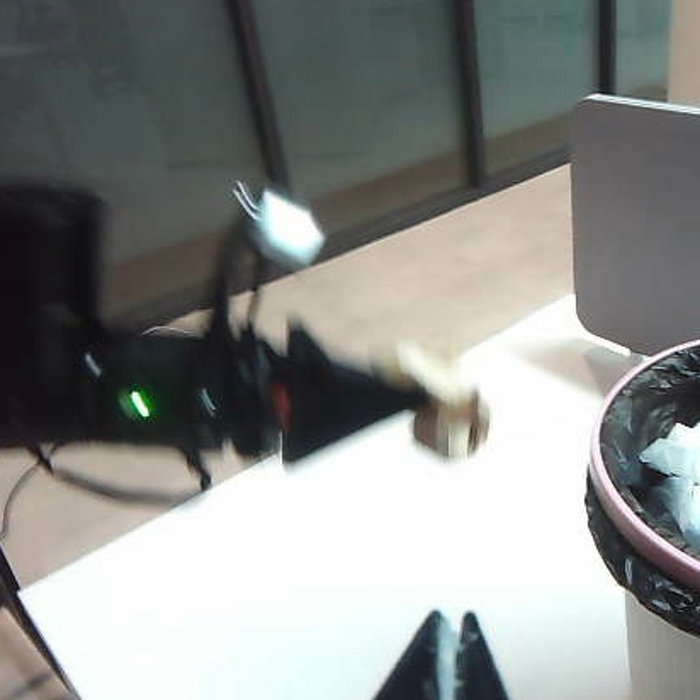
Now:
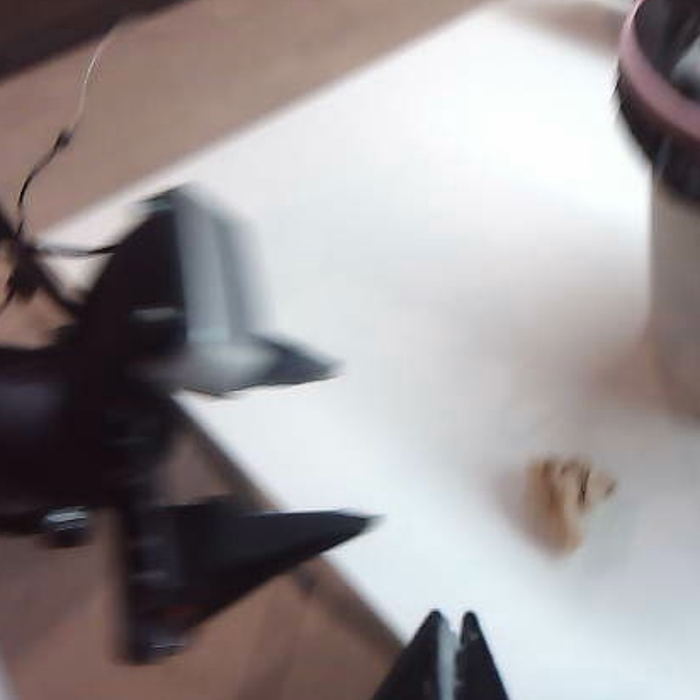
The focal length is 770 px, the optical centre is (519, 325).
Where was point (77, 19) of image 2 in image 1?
hidden
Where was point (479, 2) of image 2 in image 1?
[476, 311]
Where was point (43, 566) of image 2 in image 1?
out of view
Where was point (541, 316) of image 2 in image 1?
[524, 683]
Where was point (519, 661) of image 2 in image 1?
out of view
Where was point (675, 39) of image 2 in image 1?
[638, 442]
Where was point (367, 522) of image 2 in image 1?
out of view
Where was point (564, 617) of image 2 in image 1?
out of view
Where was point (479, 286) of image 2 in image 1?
hidden
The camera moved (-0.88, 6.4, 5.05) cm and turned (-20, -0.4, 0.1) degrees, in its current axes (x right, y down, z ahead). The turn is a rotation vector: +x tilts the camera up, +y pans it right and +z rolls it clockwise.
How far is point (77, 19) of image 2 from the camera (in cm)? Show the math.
In image 1: hidden, so can't triangulate
Estimated depth ≈ 251.1 cm
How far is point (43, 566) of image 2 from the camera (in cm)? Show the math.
In image 1: out of view, so can't triangulate
Estimated depth ≈ 133.8 cm
